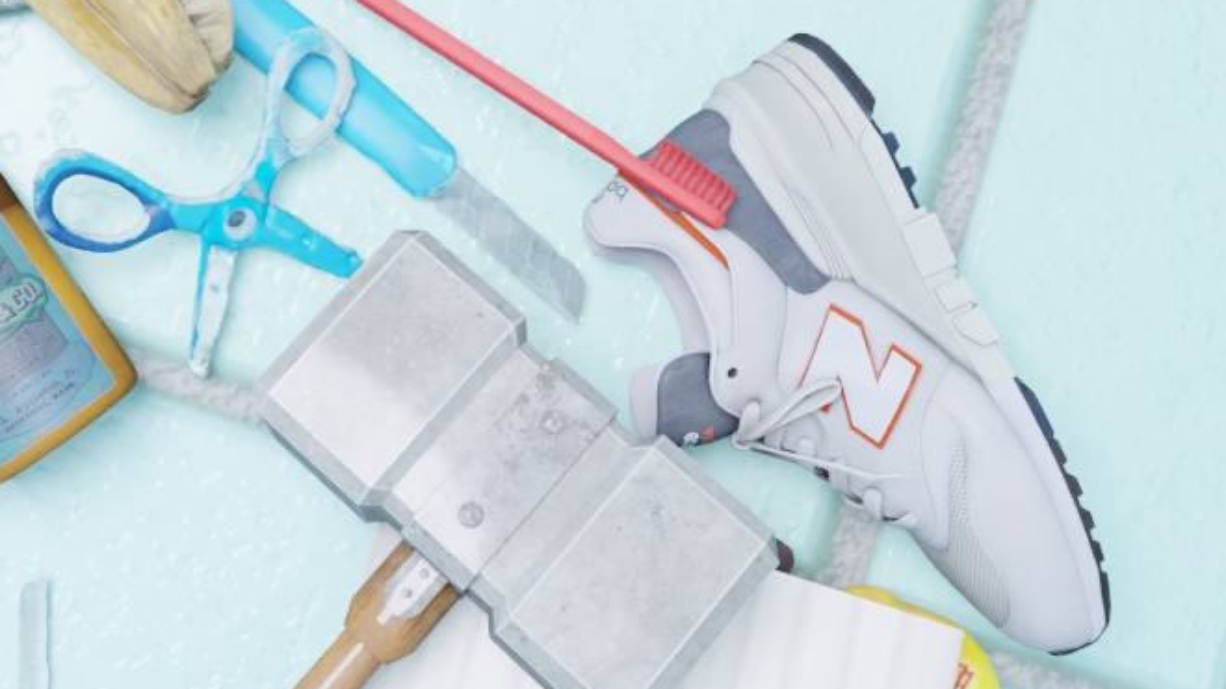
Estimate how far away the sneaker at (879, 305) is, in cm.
62.3
